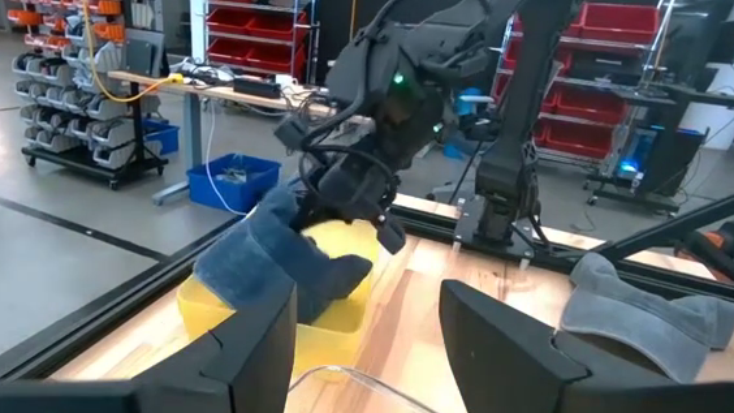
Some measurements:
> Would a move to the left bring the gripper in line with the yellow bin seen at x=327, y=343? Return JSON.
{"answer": true}
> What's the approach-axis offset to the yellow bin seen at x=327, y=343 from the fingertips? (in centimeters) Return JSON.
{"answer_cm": 23.3}
